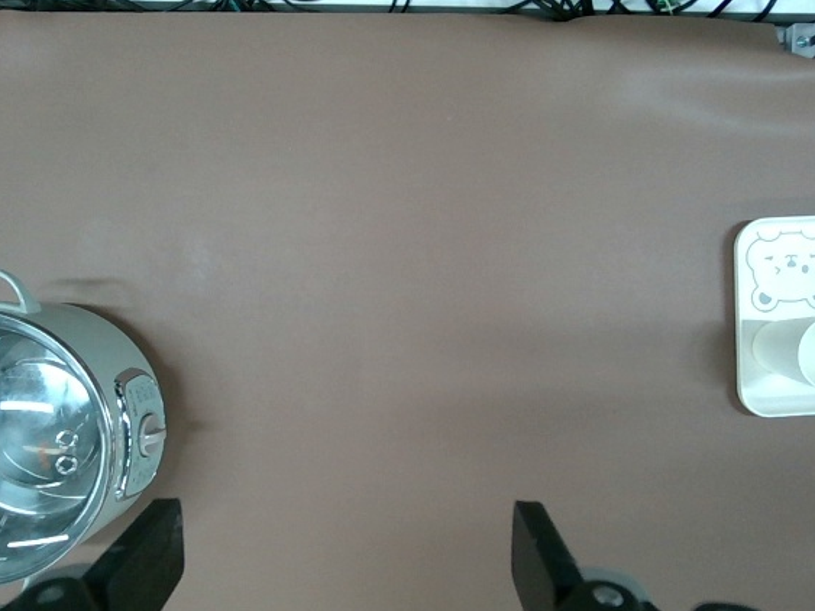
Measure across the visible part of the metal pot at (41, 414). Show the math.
Actual span ≈ 23.8 cm
Edges: (40, 304), (40, 571)
Apparent span = 571 - 304 = 267 px
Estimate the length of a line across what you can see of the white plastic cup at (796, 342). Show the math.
Actual span ≈ 6.4 cm
Edges: (796, 319), (796, 380)
Apparent span = 380 - 319 = 61 px
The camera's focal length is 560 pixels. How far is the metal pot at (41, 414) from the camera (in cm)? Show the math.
Depth = focal length × actual span / apparent span = 560 × 23.8 / 267 = 49.9 cm
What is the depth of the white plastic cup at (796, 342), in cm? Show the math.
Depth = focal length × actual span / apparent span = 560 × 6.4 / 61 = 58.8 cm
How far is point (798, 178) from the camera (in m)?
0.62
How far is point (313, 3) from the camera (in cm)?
61.2
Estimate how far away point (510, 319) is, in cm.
62.1
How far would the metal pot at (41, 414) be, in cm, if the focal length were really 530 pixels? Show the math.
Depth = focal length × actual span / apparent span = 530 × 23.8 / 267 = 47.2 cm
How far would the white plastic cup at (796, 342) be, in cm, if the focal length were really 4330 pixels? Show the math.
Depth = focal length × actual span / apparent span = 4330 × 6.4 / 61 = 454.3 cm
